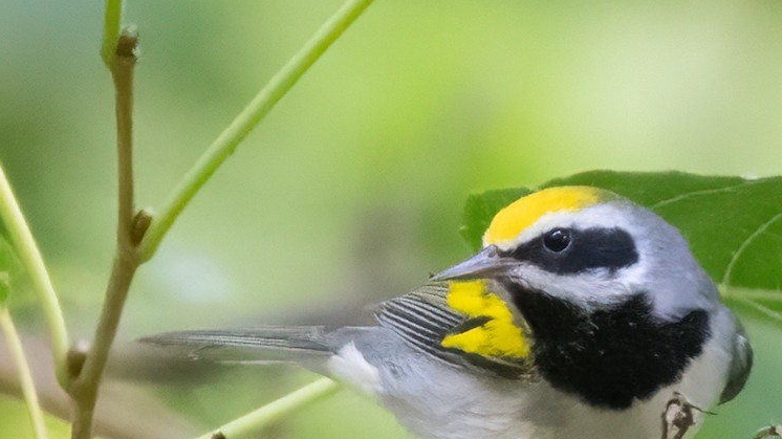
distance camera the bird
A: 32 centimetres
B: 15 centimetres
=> A: 32 centimetres
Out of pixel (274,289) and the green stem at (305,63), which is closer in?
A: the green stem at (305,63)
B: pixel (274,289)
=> A: the green stem at (305,63)
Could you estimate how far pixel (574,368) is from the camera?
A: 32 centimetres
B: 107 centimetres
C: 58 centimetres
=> A: 32 centimetres
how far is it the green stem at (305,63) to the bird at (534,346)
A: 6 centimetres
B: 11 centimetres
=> A: 6 centimetres
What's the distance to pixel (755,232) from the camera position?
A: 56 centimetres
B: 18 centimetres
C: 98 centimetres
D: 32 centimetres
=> D: 32 centimetres
